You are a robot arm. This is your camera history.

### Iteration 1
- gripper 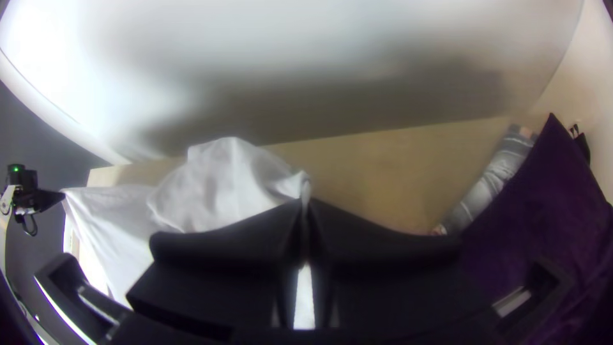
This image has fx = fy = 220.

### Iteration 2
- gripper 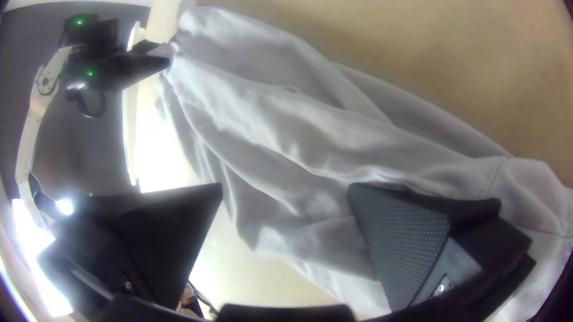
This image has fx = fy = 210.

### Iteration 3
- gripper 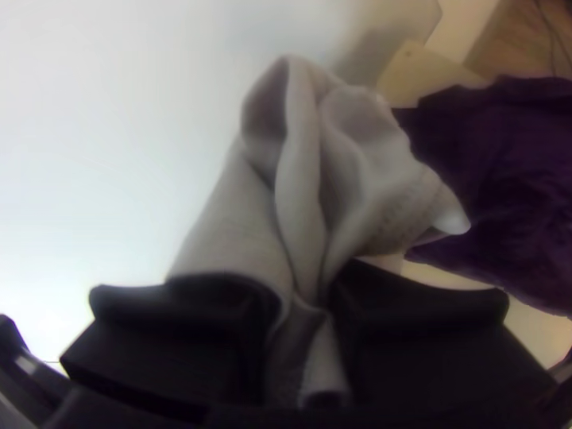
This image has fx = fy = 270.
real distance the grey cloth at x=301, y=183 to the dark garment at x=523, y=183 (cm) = 20.6
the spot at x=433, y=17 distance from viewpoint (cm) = 56.1
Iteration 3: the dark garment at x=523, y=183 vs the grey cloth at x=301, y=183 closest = grey cloth
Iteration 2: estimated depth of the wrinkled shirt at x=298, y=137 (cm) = 11.7
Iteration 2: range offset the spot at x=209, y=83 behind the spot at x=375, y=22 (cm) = 5.6
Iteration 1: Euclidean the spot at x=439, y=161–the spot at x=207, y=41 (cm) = 39.3
